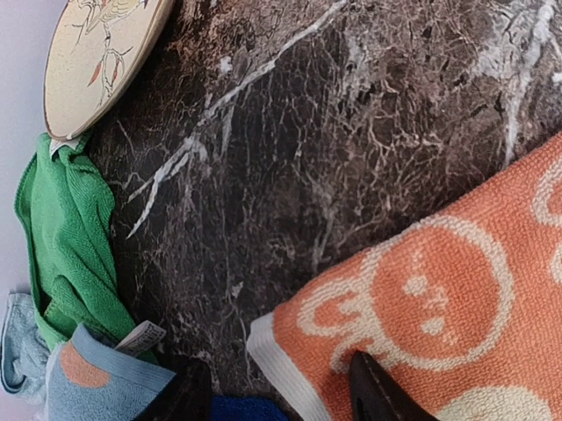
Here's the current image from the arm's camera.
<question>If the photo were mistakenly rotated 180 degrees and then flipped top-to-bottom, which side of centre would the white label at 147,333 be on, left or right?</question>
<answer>Right.</answer>
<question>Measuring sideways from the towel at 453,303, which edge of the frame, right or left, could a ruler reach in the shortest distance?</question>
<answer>Right.</answer>
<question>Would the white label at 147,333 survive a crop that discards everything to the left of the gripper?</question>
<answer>No.</answer>
